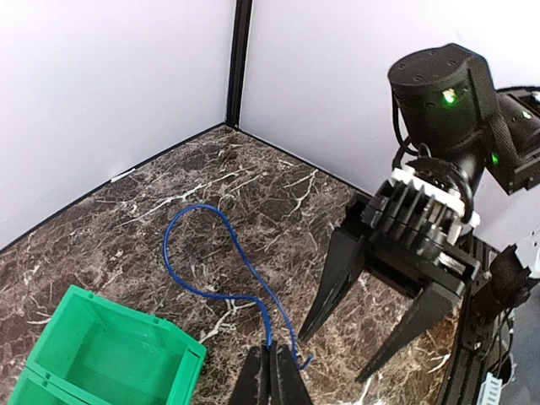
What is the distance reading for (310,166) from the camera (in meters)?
0.67

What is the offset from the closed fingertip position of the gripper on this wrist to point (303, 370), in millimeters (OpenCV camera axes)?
(50, 164, 240)

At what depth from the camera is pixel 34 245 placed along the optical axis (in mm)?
403

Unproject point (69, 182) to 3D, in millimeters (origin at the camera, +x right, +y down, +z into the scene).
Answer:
(-389, -42, 492)

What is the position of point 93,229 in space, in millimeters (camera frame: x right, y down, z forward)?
(-303, 45, 455)

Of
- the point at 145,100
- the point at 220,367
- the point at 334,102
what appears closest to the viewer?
the point at 220,367

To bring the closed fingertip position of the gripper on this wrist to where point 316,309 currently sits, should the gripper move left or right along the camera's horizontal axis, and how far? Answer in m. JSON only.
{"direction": "right", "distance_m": 0.032}

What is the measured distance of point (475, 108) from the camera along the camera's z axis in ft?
0.49

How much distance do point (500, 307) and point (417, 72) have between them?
44.1 centimetres

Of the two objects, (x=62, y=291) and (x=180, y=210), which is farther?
(x=180, y=210)

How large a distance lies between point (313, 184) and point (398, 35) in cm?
37.0

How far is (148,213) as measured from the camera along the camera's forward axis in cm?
50.2

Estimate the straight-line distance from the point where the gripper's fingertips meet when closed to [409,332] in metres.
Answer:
0.10

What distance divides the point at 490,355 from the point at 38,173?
0.87 m

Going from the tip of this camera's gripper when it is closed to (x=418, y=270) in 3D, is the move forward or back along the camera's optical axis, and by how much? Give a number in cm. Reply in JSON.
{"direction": "forward", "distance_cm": 5.7}

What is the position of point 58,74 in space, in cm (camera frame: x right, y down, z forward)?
(-34.7, -21.9, 37.2)

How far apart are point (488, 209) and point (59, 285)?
0.86 meters

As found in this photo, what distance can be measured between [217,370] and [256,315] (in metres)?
0.10

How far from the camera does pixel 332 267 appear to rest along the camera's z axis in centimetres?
17.7

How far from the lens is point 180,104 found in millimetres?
654

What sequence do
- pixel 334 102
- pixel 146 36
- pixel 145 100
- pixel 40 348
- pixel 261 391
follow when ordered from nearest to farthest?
1. pixel 261 391
2. pixel 40 348
3. pixel 146 36
4. pixel 145 100
5. pixel 334 102

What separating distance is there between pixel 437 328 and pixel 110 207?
622 mm

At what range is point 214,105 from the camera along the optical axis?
763 mm

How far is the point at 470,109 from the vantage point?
147 millimetres

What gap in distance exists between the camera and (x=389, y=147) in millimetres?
612

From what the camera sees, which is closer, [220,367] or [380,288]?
[220,367]

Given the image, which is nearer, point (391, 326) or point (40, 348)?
point (40, 348)
